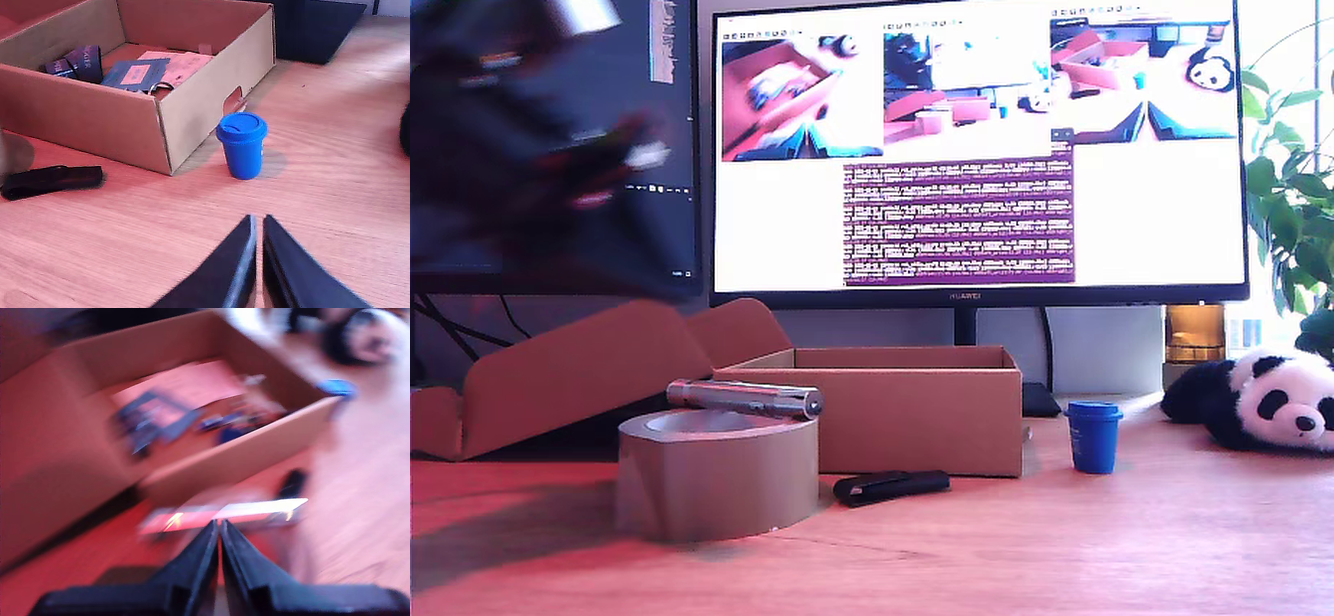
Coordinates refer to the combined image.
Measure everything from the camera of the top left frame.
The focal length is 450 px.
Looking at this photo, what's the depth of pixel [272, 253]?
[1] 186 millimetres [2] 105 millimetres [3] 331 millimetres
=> 2
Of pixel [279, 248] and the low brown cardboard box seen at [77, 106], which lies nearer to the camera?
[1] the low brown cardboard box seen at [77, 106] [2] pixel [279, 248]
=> 2
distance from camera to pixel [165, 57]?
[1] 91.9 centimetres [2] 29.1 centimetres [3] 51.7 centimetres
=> 3
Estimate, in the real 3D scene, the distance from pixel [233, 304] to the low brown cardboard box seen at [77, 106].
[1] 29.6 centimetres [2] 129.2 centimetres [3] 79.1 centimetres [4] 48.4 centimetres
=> 1
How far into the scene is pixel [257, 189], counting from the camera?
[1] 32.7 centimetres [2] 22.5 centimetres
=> 1
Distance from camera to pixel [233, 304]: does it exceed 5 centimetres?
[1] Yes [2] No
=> 1
